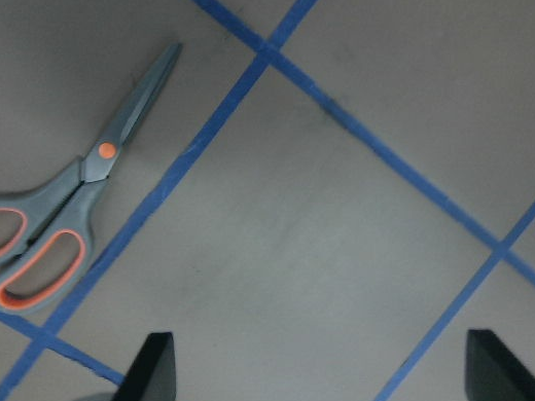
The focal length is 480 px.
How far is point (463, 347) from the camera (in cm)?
38.6
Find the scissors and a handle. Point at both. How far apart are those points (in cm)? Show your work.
Scissors: pixel (54, 211), depth ≈ 29.8 cm
Handle: pixel (72, 221), depth ≈ 29.9 cm
Offset in the image plane ≈ 1.3 cm
Depth offset = 29.9 - 29.8 = 0.1 cm
Total distance = √(offset in the image plane² + depth offset²) = √(1.3² + 0.1²) = 1.3 cm
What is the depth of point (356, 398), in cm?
37.5
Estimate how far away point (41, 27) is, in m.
0.284
